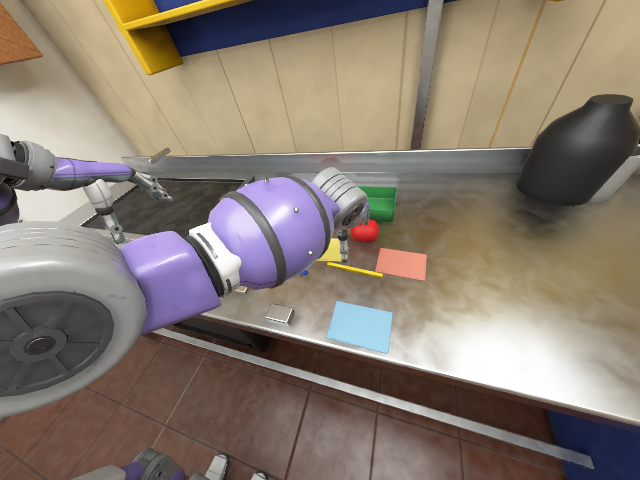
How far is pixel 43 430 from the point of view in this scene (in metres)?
1.241

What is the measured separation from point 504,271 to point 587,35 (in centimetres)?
95.6

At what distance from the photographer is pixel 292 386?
3.904 ft

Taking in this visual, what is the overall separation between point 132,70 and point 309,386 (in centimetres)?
206.9

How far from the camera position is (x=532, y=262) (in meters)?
0.535

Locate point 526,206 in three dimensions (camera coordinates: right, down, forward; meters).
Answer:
(0.599, -0.097, 0.658)

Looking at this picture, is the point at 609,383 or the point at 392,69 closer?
the point at 609,383

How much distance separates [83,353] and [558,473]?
1.494 meters

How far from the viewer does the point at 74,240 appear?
5.74 inches

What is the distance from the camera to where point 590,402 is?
1.171ft

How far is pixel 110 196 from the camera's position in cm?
36.6

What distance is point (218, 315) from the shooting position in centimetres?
57.6

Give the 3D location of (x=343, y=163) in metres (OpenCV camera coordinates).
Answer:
(0.095, -0.309, 0.917)

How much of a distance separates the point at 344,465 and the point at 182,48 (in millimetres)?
2118

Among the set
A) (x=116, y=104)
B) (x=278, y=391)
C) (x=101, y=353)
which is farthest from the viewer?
(x=116, y=104)

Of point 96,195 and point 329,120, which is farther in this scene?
point 329,120

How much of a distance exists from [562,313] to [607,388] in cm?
12.8

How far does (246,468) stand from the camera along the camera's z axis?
3.282 ft

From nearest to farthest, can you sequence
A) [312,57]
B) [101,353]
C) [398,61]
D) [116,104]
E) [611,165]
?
[101,353]
[611,165]
[398,61]
[312,57]
[116,104]

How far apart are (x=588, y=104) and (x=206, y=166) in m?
1.355

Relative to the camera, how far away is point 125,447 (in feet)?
3.695

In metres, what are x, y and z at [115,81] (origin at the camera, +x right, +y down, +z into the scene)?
(-1.293, -1.002, 1.433)
